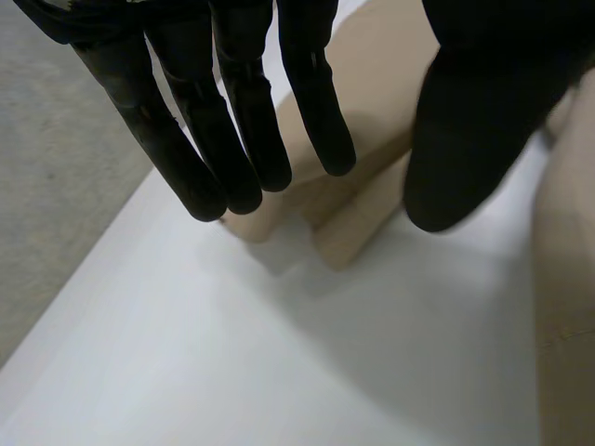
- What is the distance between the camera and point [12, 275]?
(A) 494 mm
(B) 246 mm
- A
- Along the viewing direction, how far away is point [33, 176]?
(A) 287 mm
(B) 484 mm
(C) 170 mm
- B
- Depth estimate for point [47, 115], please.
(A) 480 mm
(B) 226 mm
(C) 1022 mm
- A
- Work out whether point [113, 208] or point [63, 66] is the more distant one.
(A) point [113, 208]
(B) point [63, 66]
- A
